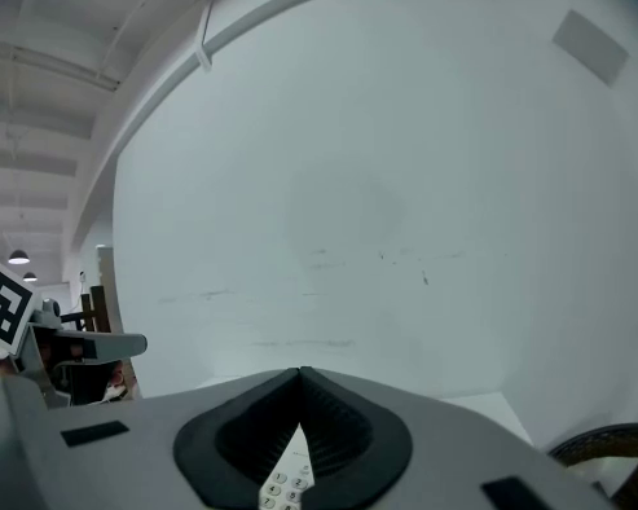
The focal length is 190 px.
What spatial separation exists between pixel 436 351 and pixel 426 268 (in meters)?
0.170

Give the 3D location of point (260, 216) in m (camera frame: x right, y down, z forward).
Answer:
(-0.151, -0.102, 0.496)

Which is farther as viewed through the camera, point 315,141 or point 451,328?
point 315,141

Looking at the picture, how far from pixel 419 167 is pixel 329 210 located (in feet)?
0.698

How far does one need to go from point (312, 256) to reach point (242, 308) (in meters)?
0.252

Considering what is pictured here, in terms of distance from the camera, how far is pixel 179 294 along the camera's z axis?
2.013 ft

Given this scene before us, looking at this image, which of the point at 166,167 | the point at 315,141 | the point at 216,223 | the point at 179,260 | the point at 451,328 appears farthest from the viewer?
the point at 166,167

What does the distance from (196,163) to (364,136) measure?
1.924ft

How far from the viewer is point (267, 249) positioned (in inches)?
19.06

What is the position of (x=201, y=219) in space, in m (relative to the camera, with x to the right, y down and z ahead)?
(-0.387, -0.125, 0.578)

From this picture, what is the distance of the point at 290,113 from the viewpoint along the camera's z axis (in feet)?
1.580

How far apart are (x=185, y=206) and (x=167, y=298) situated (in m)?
0.380

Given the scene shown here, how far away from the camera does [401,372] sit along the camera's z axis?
0.361m

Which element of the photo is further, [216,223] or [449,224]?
[216,223]

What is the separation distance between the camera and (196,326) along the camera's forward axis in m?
0.575

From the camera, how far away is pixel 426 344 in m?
0.350

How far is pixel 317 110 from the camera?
17.88 inches

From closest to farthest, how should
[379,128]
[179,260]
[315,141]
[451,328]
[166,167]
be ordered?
[451,328], [379,128], [315,141], [179,260], [166,167]

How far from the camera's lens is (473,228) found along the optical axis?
0.335 m

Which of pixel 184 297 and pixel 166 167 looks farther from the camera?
pixel 166 167

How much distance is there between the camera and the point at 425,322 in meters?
0.356

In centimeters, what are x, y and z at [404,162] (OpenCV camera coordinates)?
(18.1, -19.6, 38.4)

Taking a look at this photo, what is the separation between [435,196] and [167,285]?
3.003 ft
